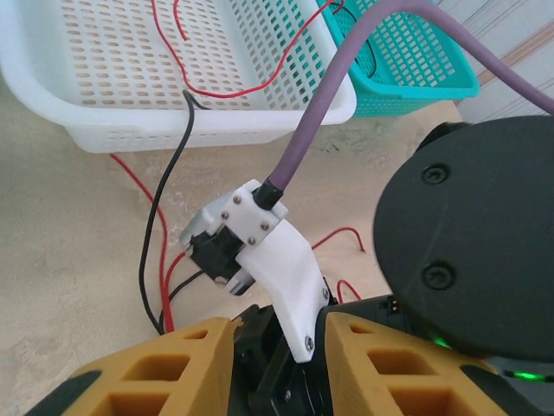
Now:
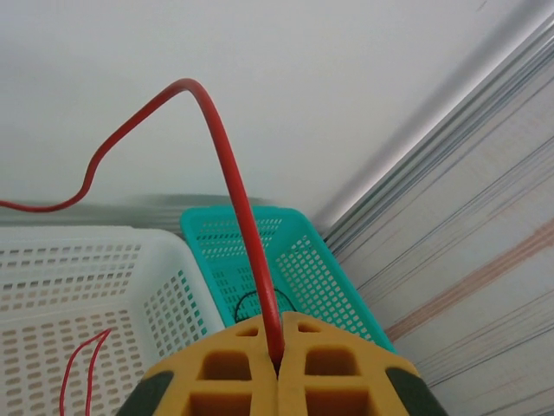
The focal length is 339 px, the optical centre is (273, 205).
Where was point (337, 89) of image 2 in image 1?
out of view
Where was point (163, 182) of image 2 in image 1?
out of view
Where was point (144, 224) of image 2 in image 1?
out of view
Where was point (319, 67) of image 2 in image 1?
out of view
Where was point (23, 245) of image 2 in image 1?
out of view
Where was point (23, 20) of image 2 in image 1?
out of view
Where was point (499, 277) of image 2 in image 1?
out of view
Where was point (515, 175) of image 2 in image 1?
out of view
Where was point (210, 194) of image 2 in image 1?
out of view
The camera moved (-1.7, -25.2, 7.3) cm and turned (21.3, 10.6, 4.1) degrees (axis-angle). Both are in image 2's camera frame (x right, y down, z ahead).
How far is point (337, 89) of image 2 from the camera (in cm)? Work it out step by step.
In image 1: out of view, so can't triangulate
Estimated depth: about 50.2 cm
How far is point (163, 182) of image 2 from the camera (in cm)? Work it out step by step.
In image 1: out of view, so can't triangulate
Estimated depth: about 48.5 cm
